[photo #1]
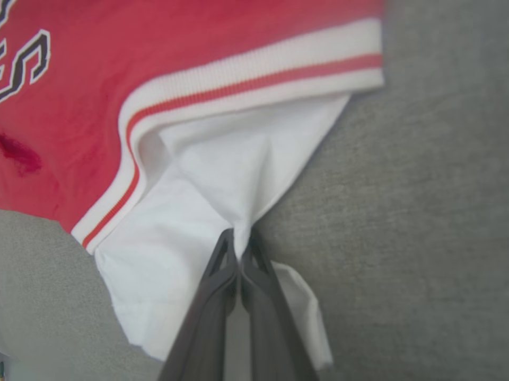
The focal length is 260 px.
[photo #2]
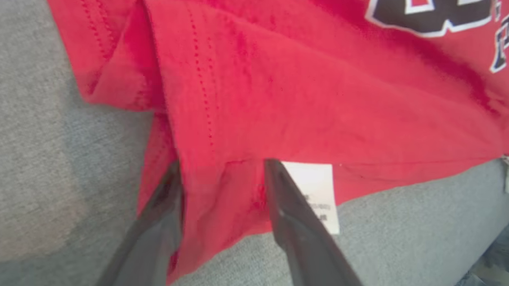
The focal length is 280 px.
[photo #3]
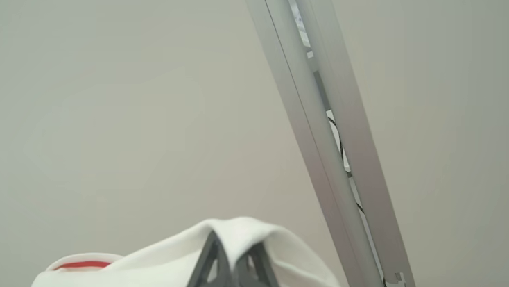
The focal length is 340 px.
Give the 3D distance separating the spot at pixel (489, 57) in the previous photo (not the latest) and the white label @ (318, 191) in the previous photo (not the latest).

~129 mm.

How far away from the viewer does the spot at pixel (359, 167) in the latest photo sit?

~378 mm.

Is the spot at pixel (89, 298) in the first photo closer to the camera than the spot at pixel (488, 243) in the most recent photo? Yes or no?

Yes.

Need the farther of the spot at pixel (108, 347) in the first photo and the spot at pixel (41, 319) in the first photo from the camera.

The spot at pixel (41, 319) in the first photo.

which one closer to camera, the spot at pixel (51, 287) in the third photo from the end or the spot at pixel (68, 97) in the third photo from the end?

The spot at pixel (68, 97) in the third photo from the end.

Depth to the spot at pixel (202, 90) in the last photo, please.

~421 mm.

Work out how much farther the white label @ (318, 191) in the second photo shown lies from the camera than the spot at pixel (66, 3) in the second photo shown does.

~39 mm.

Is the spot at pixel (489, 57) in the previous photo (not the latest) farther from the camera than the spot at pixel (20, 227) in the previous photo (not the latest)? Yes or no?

Yes.

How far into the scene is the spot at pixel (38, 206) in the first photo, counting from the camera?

~144 mm.

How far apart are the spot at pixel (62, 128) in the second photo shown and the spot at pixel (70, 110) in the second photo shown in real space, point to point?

~7 mm.

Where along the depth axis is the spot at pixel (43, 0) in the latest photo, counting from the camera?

~481 mm.

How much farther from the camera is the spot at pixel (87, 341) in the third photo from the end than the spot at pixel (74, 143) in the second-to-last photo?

44 mm.

